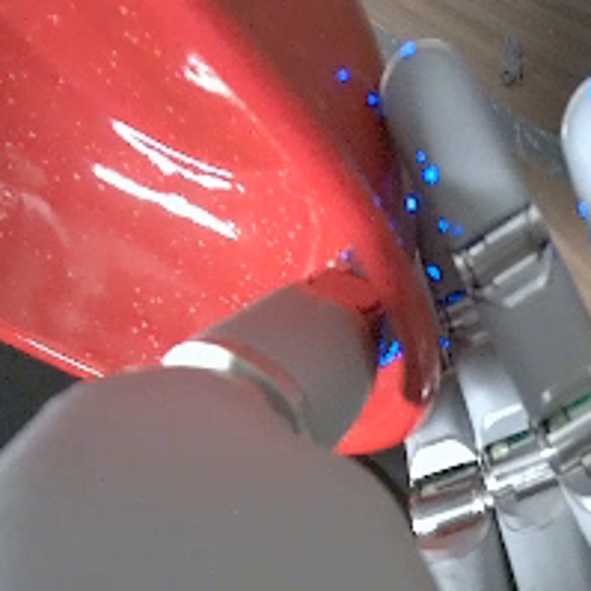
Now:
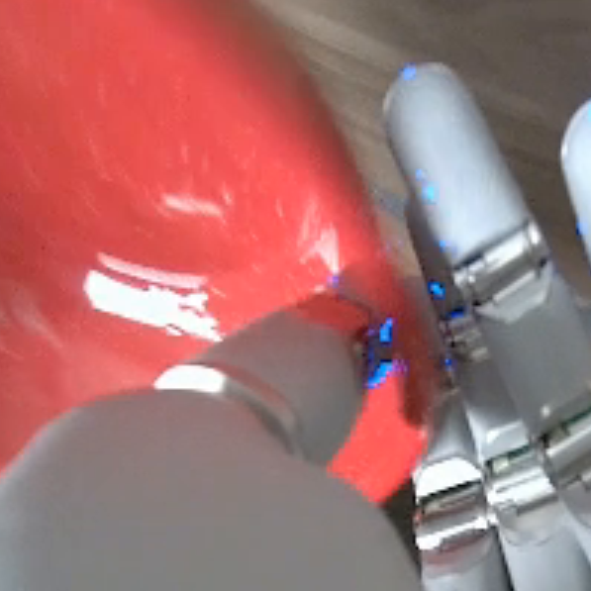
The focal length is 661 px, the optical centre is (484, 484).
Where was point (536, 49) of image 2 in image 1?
out of view
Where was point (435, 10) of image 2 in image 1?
out of view
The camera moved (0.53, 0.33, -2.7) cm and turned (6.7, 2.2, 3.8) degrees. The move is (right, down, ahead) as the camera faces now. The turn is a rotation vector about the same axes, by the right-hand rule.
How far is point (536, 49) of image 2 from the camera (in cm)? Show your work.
In image 1: out of view, so can't triangulate
Estimated depth ≈ 24.7 cm
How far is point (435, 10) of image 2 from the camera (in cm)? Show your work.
In image 1: out of view, so can't triangulate
Estimated depth ≈ 27.9 cm
